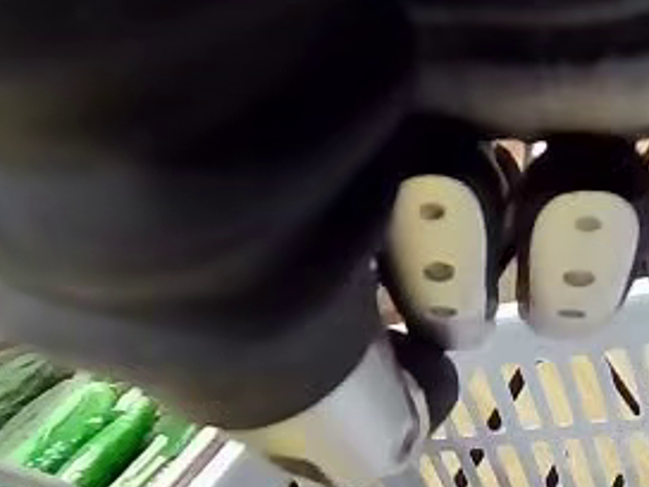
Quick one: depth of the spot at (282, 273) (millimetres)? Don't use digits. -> sixty-eight millimetres
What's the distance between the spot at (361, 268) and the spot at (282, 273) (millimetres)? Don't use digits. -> eleven millimetres
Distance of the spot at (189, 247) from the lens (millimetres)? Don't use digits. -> sixty-one millimetres
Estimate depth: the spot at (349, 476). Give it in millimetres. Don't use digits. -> one hundred four millimetres
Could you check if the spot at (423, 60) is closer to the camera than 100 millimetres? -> yes
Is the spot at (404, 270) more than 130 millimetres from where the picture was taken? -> no
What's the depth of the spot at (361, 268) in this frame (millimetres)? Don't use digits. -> seventy-six millimetres
